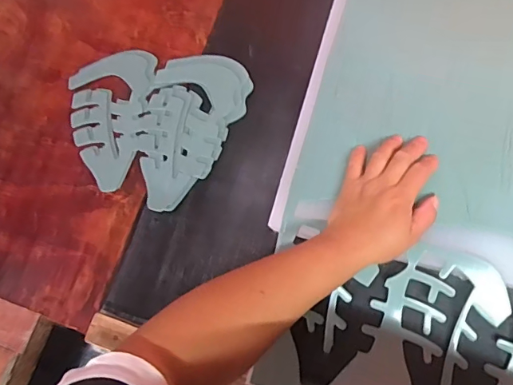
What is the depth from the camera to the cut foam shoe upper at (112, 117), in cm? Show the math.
Opposite edges: (134, 50), (102, 192)
True size across the line of sight ≈ 19.8 cm
Size in pixels = sqrt((134 - 102)^2 + (192 - 50)^2) = 146 px
Focal length ≈ 460 px
Distance from the camera = focal length * true size / size in pixels = 460 * 19.8 / 146 = 62.4 cm
